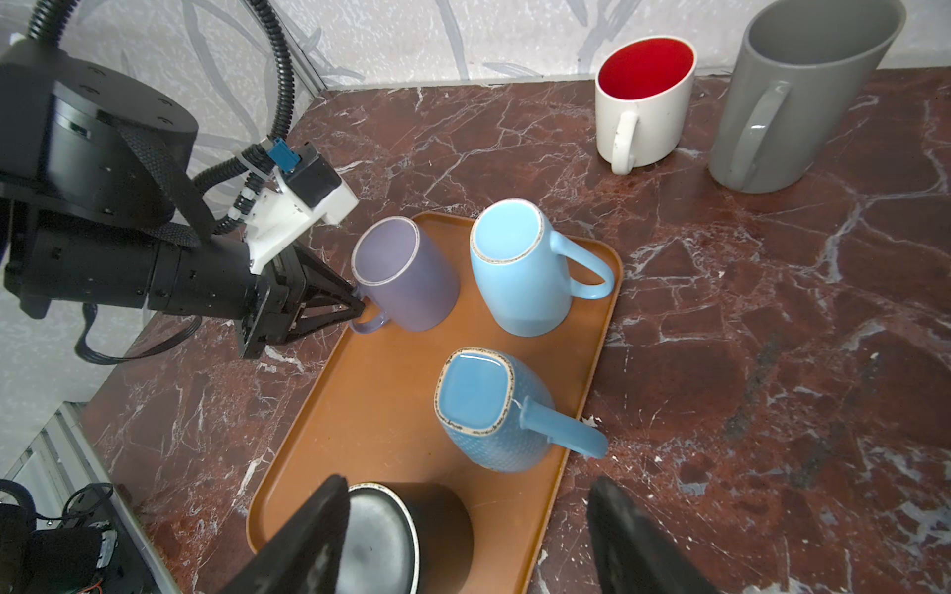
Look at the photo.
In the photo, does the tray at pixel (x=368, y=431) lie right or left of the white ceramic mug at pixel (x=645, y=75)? left
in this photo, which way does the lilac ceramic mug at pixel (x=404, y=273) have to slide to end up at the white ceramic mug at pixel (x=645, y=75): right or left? right
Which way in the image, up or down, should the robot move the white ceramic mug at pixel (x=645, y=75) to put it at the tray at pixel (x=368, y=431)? down
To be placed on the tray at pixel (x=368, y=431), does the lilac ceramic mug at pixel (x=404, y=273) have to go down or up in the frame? down
